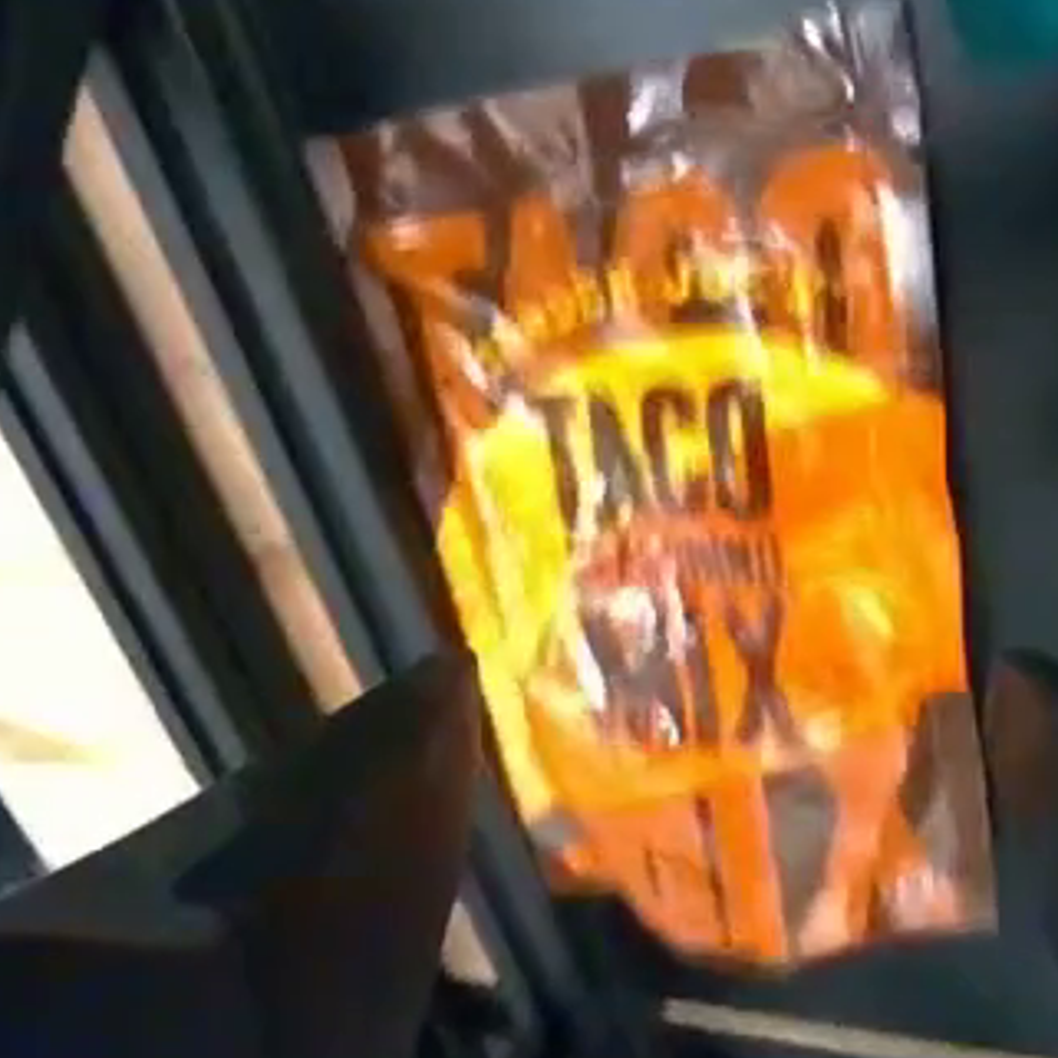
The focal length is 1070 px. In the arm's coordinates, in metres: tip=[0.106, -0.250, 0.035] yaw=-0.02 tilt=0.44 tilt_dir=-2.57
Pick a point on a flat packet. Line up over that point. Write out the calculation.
Flat packet: pixel (680, 545)
Going straight down, the gripper lands at: (837, 471)
Offset right in the image ≈ -0.022 m
Offset up in the image ≈ -0.015 m
Image right, in the arm's axes = (cos(yaw), sin(yaw)) = (cos(-0.02), sin(-0.02)) = (1.000, -0.020)
Image up, in the arm's axes = (-sin(yaw), cos(yaw)) = (0.020, 1.000)
Move = offset right * image right + offset up * image up = -0.022 * (1.000, -0.020) + (-0.015) * (0.020, 1.000) = (-0.022, -0.015) m
Goal = tip + move = (0.106, -0.250) + (-0.022, -0.015) = (0.084, -0.265) m
Distance to move = sqrt((-0.022)^2 + (-0.015)^2) = 0.027 m
Lined up already (within 0.02 m)? 0.027 >= 0.02, so no
